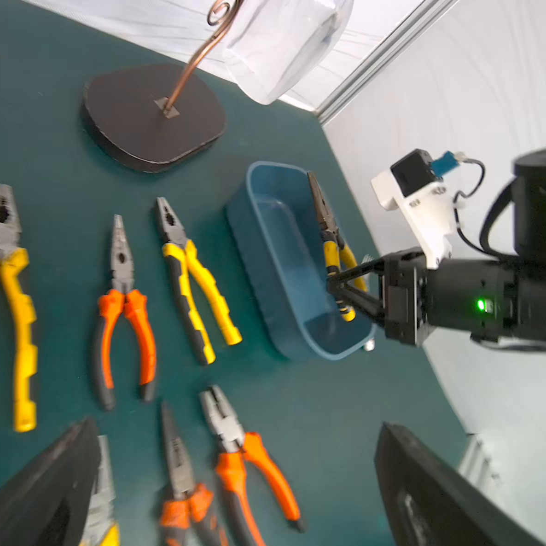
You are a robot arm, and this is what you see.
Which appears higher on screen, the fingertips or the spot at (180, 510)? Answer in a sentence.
The fingertips are higher in the photo.
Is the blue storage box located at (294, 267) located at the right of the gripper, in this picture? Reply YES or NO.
YES
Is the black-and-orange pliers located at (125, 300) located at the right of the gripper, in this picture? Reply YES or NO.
NO
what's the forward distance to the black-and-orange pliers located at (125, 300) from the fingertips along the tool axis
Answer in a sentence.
Measured along the approach axis, the fingertips are short of the black-and-orange pliers located at (125, 300) by 173 millimeters.
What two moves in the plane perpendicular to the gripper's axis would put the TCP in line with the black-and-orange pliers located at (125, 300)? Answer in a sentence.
To line the gripper up with the black-and-orange pliers located at (125, 300) in its own frame, it should move 101 millimeters left and 62 millimeters down.
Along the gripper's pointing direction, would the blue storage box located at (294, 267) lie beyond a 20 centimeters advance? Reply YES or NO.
YES
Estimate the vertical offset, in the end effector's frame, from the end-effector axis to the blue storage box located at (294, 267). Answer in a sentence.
In the gripper's frame, the vertical correction needed to align with the blue storage box located at (294, 267) is 119 millimeters down.
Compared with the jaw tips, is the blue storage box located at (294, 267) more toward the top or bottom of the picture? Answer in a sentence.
The blue storage box located at (294, 267) is nearer the top of the picture than the jaw tips.
